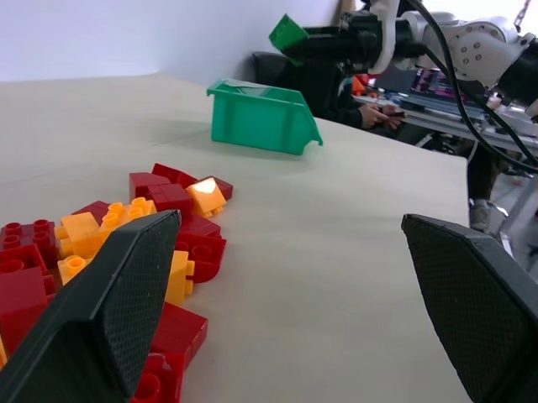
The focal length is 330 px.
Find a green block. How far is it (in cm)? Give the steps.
Position in the image: (255, 115)
Opposite edges: (213, 108), (316, 126)
Apparent span = sqrt((316 - 213)**2 + (126 - 108)**2) = 105 px
Actual span ~ 14.9 cm
Depth = focal length * actual span / apparent span = 330 * 14.9 / 105 = 46.8 cm
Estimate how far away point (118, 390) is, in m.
0.064
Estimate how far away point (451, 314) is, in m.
0.076
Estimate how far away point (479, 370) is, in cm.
6.7
